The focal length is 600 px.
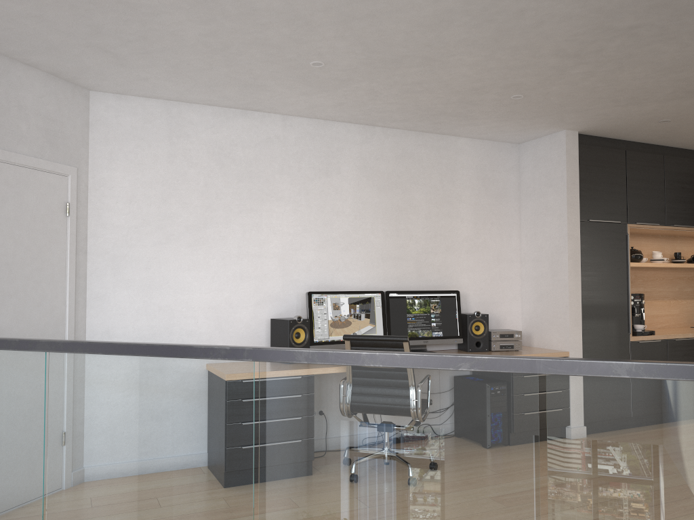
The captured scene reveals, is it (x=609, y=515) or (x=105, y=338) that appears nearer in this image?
(x=609, y=515)

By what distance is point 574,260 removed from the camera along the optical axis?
5283 millimetres

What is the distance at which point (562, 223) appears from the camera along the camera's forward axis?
5314 millimetres

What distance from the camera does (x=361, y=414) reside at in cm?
209

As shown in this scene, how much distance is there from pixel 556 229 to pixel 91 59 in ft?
13.0

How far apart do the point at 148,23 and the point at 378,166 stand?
2.46m

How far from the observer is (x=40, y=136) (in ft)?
12.5

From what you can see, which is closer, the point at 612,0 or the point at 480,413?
the point at 480,413

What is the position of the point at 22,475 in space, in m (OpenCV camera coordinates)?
(-1.40, 0.93, 2.60)

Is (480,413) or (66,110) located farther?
(66,110)

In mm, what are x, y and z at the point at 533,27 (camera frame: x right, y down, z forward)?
(989, -1238, 3197)

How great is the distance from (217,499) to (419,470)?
2.63 ft

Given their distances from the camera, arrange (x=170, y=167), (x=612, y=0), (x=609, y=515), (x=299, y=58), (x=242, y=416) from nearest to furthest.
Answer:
1. (x=609, y=515)
2. (x=242, y=416)
3. (x=612, y=0)
4. (x=299, y=58)
5. (x=170, y=167)

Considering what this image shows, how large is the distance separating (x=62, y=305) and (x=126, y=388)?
5.96 ft

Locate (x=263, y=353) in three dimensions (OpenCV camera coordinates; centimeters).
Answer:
(-31, 34, 221)

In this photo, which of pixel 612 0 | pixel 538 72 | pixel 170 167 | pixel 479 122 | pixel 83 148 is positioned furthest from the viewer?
pixel 479 122

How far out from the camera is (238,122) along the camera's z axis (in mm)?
4658

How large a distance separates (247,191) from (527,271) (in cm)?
277

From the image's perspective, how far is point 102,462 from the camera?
2.46 metres

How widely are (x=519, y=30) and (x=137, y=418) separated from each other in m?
2.71

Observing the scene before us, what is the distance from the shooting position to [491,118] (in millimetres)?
4928

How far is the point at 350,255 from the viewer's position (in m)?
5.02

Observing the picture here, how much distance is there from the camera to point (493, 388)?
6.38 ft
